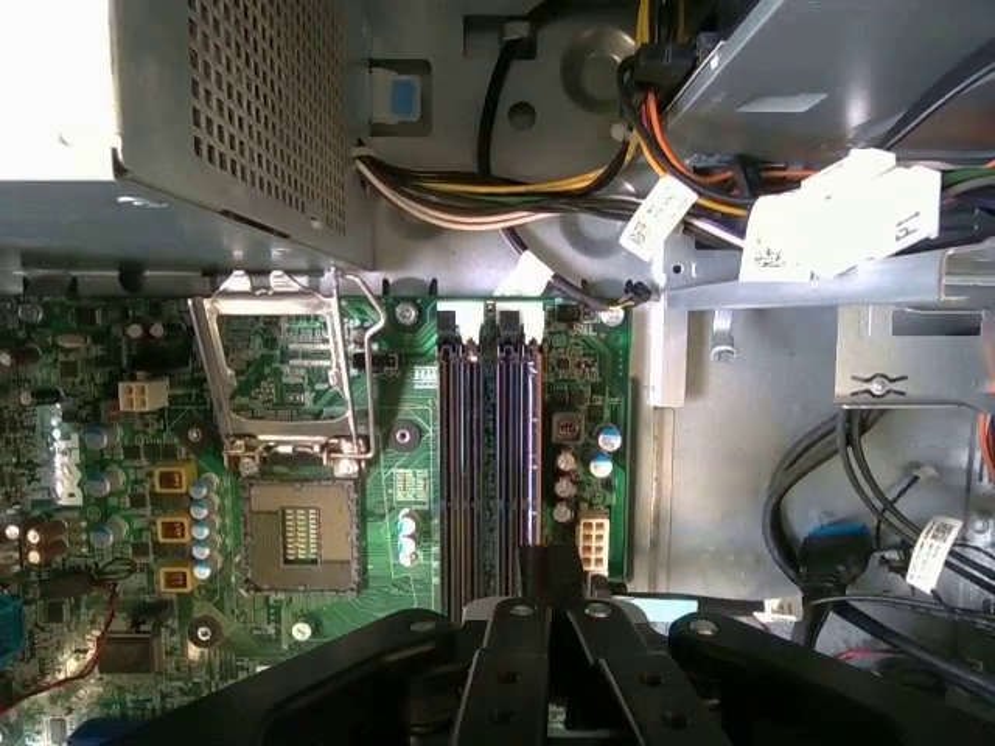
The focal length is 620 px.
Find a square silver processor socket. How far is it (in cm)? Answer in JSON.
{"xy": [303, 536], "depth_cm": 22.3}
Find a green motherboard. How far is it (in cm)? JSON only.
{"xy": [94, 468], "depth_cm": 22.0}
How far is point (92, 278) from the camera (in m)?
0.220
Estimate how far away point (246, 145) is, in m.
0.109
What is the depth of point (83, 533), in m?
0.223
